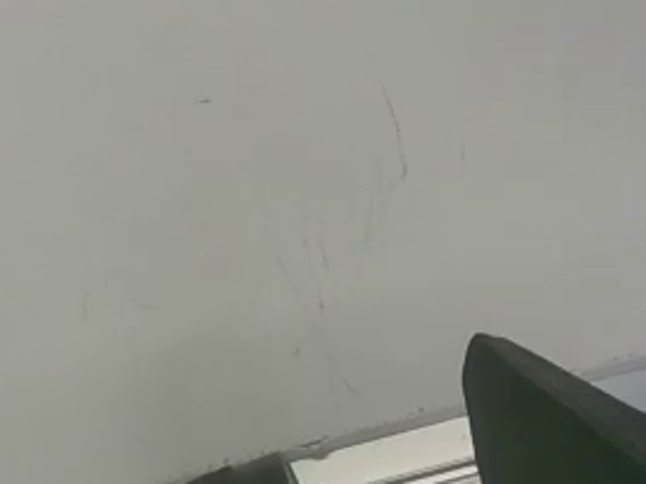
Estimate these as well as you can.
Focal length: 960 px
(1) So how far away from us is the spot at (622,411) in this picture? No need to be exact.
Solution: 109mm
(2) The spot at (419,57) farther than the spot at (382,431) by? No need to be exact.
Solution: 83mm
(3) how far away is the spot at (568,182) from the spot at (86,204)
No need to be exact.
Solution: 234mm
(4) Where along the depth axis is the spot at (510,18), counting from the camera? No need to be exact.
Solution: 506mm
